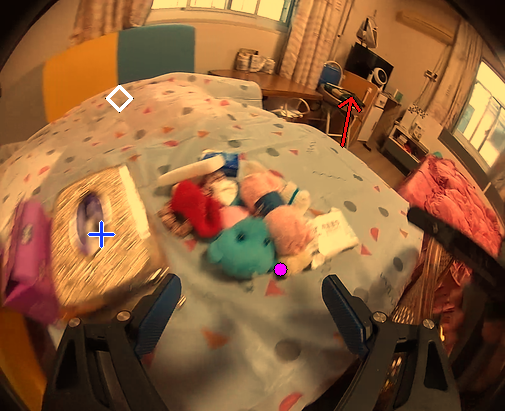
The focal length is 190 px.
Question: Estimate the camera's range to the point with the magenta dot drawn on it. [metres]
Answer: 0.251 metres.

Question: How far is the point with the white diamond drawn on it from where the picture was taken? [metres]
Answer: 0.500 metres.

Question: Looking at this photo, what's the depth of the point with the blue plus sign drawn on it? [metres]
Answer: 0.136 metres.

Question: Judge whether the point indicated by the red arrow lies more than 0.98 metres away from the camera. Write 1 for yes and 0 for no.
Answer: 1

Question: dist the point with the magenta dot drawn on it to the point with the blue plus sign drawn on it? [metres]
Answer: 0.215 metres.

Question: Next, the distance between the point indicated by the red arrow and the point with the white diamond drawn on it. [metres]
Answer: 1.665 metres.

